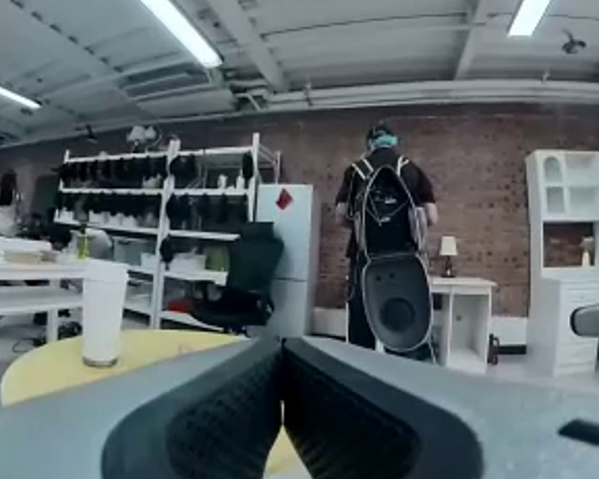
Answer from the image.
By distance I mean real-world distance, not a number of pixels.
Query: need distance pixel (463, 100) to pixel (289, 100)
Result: 1.78 m.
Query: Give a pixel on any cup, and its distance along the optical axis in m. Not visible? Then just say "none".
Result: (106, 316), 0.51 m
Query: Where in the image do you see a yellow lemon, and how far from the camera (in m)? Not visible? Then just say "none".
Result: none
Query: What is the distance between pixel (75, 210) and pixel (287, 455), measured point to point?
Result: 3.97 m.
